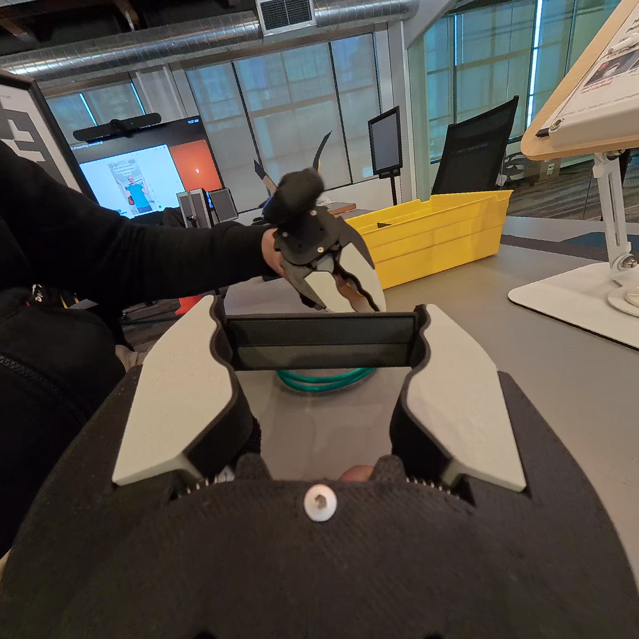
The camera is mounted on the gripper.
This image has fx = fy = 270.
Q1. how far between the spot at pixel (179, 44) and the spot at pixel (197, 452)
a) 17.0 m
b) 5.0 m
c) 9.2 m
A1. b) 5.0 m

Q2. What distance is the spot at pixel (285, 32) from the camera at?
a) 1.8 m
b) 0.9 m
c) 3.4 m
d) 6.4 m
A2. c) 3.4 m

Q3. The spot at pixel (200, 308) — depth?
a) 0.2 m
b) 0.1 m
A3. b) 0.1 m

Q4. Does the spot at pixel (520, 83) lie beyond 10 m of the camera?
a) Yes
b) No
A4. b) No

Q5. Give the range difference of the spot at pixel (304, 89) relative to the spot at pixel (179, 44).
a) 1.0 m
b) 2.5 m
c) 1.6 m
A5. a) 1.0 m

Q6. Is the spot at pixel (379, 170) nearer the camera than the spot at pixel (197, 452), or is it the reverse?
a) the spot at pixel (379, 170)
b) the spot at pixel (197, 452)
A6. b) the spot at pixel (197, 452)

Q7. What is the true 3D distance from the spot at pixel (285, 32) to the spot at pixel (379, 170)?
a) 1.6 m
b) 3.2 m
A7. b) 3.2 m

